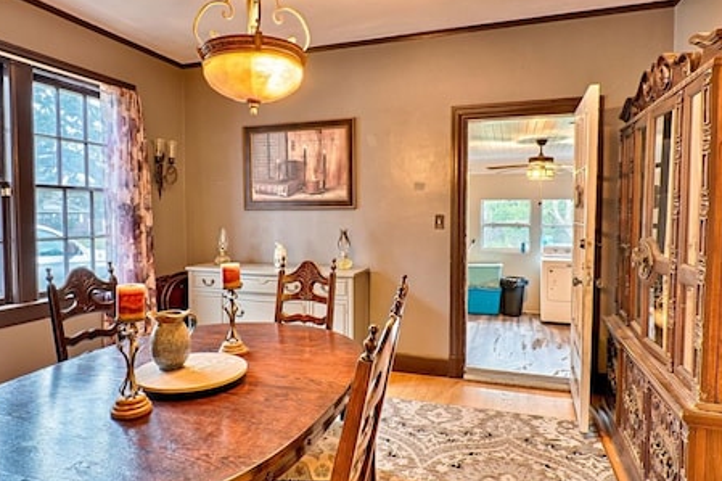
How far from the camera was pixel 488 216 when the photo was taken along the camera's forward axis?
8613mm

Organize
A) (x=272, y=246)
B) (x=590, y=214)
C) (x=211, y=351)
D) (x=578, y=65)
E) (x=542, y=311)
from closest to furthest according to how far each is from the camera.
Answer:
(x=211, y=351)
(x=590, y=214)
(x=578, y=65)
(x=272, y=246)
(x=542, y=311)

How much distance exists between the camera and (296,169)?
4.09 meters

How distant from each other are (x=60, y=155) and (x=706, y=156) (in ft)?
11.7

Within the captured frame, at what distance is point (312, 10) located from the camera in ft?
10.3

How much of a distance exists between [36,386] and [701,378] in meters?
2.23

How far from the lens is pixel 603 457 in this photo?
9.10 ft

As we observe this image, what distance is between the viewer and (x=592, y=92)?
2.84 metres

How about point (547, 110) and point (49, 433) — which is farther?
point (547, 110)

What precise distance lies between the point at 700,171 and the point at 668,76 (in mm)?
567

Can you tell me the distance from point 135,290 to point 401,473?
5.73 feet

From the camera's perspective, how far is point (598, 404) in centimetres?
340

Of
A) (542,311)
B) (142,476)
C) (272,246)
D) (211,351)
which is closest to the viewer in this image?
(142,476)

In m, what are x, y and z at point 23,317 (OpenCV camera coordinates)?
(-2.11, 0.48, 2.82)

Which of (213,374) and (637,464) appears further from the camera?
(637,464)

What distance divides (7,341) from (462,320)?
3125mm

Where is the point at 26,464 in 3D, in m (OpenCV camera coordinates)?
(-0.80, 0.53, 1.10)

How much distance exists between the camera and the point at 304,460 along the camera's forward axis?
1750mm

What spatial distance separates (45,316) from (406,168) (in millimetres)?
2798

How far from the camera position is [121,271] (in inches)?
138

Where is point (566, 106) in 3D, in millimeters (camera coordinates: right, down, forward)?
(1461, -973, 3537)

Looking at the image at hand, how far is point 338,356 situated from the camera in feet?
6.49

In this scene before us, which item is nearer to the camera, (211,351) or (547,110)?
(211,351)
